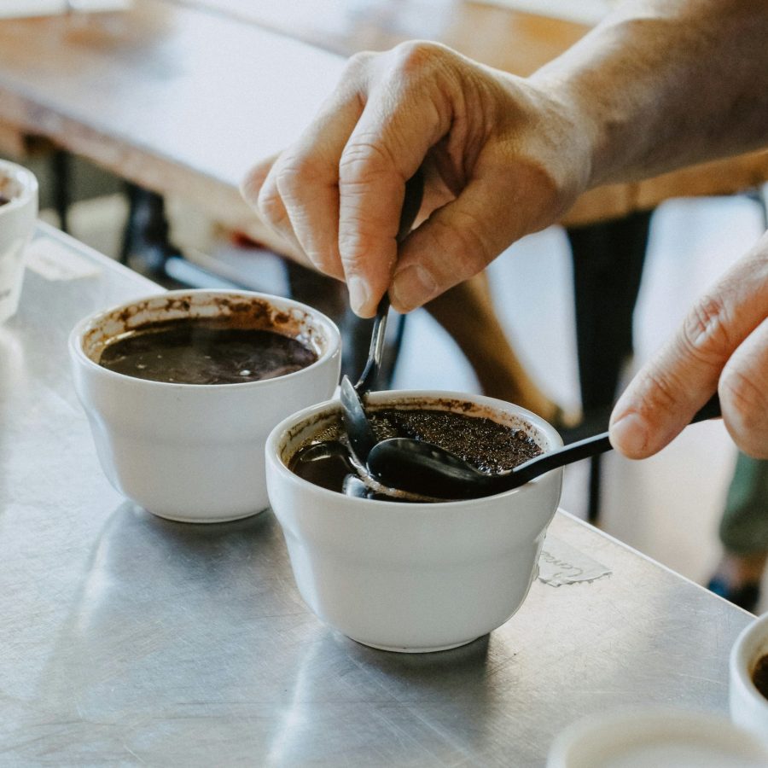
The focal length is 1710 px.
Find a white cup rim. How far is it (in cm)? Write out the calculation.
Pixel: (404, 394)
Opposite edges: (268, 456), (560, 440)
Span in the image = √((560 - 268)² + (456 - 440)²) = 292 px
True span ≈ 10.1 cm
Distance from the camera = focal length × true span / span in the image = 1710 × 10.1 / 292 = 59.1 cm
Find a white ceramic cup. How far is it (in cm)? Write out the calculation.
Pixel: (412, 542)
Opposite edges: (284, 529), (540, 549)
Span in the image = √((540 - 284)² + (549 - 529)²) = 257 px
True span ≈ 8.5 cm
Distance from the camera = focal length × true span / span in the image = 1710 × 8.5 / 257 = 56.6 cm
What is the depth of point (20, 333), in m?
0.846
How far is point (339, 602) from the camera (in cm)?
57.8
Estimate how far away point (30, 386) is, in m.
0.782
